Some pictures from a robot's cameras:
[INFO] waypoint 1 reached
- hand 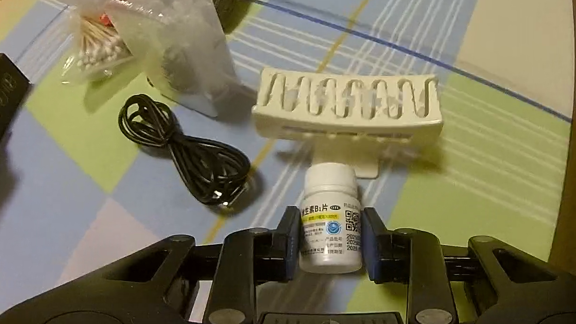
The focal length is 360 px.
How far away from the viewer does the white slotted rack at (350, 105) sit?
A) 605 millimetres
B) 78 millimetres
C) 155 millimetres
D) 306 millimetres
C)
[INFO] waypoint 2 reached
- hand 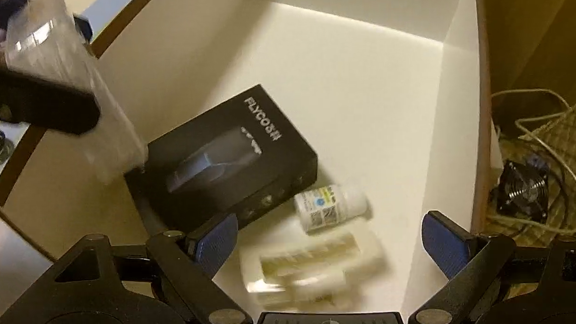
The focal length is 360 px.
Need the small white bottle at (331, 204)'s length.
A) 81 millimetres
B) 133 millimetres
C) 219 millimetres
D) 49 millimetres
D)
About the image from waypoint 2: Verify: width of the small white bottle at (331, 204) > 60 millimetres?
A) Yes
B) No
B)
